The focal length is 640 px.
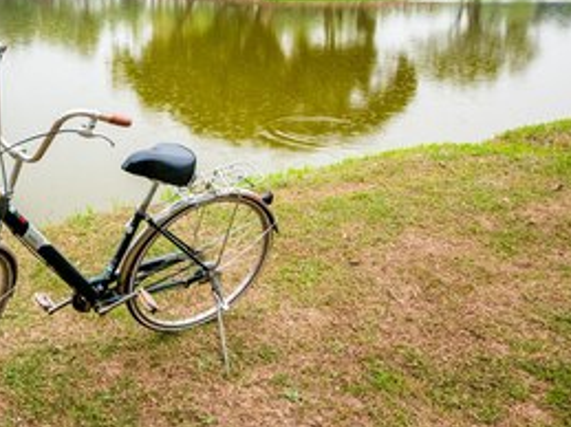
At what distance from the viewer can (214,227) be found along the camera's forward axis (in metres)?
3.90

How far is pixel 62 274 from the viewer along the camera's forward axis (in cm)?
319

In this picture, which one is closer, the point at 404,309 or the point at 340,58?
the point at 404,309

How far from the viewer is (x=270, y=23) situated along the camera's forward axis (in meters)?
24.7

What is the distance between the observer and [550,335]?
4.17m

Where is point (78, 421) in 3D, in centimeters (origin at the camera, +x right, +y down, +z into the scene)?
(-100, 99, 311)

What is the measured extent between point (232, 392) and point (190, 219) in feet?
3.18

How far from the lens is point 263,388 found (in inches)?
138

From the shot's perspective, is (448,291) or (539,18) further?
(539,18)

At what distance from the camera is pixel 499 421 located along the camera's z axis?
342 cm

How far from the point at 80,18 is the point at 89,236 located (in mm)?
22473

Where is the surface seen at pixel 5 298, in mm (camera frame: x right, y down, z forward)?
(-1484, 452, 3292)

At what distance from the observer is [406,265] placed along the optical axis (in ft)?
16.0

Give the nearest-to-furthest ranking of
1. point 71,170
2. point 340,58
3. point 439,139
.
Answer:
point 71,170 → point 439,139 → point 340,58

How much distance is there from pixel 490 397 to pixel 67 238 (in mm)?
3132

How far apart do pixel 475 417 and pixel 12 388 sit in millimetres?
2284

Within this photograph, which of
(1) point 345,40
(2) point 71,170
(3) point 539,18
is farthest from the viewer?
(3) point 539,18

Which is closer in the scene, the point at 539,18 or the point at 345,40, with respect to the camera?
the point at 345,40

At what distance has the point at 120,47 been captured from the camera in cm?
1759

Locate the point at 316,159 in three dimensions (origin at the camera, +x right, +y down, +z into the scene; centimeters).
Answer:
(36, -72, 847)

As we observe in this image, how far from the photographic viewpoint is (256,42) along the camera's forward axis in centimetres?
1902

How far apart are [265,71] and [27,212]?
898 cm

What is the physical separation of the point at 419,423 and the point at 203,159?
17.5 feet
